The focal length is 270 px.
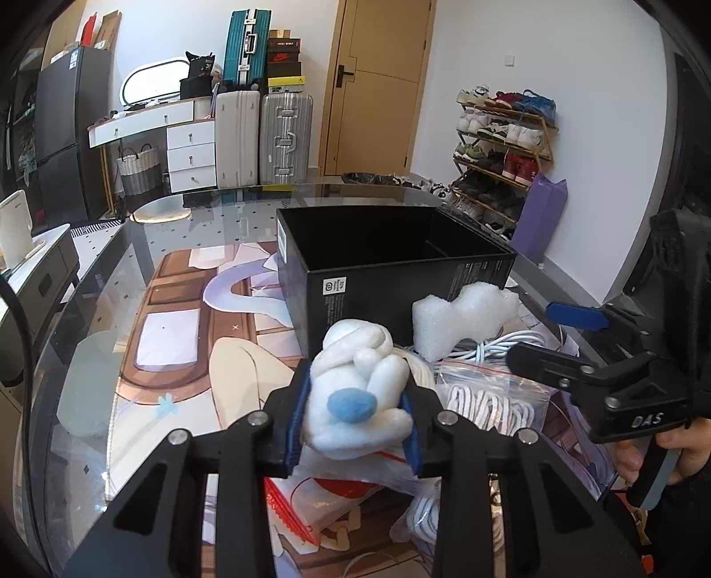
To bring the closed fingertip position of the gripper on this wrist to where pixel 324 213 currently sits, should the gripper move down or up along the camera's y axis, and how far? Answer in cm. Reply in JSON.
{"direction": "up", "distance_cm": 11.0}

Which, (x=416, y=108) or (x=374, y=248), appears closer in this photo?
(x=374, y=248)

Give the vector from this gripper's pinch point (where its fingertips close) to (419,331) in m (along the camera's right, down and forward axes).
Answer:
(0.041, -0.012, 0.038)

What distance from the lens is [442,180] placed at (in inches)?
85.93

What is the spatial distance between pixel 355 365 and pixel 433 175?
8.353 ft

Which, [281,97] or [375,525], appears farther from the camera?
[281,97]

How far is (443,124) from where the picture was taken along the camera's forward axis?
1.972 metres

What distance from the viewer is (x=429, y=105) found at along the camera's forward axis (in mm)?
2035

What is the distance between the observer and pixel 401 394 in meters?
0.093

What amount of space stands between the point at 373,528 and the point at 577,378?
0.417ft

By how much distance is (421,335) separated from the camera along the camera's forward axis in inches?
6.59

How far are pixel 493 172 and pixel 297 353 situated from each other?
5.602 feet

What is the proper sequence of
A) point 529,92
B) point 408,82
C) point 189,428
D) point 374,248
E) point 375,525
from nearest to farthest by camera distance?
point 375,525, point 189,428, point 374,248, point 529,92, point 408,82

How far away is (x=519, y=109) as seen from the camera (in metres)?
1.037

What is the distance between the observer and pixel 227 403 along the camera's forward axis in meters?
0.152

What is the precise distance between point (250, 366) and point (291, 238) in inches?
3.69

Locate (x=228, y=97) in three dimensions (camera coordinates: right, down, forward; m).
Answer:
(-0.794, -1.249, 1.248)

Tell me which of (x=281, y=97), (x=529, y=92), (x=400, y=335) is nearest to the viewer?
(x=400, y=335)

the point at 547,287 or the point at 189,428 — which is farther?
the point at 547,287

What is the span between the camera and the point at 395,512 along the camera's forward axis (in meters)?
0.112

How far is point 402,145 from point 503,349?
2.699 meters

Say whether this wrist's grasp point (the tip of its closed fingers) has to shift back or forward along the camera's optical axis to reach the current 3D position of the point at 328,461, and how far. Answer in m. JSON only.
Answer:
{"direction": "back", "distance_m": 0.030}

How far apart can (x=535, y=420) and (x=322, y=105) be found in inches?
97.31

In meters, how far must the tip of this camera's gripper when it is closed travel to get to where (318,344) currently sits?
0.045

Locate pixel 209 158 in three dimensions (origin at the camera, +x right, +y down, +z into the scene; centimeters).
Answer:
(-96.7, -91.2, 147.6)

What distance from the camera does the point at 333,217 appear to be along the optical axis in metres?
0.246

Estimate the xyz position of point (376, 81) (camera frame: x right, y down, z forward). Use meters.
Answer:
(0.195, -1.897, 1.869)
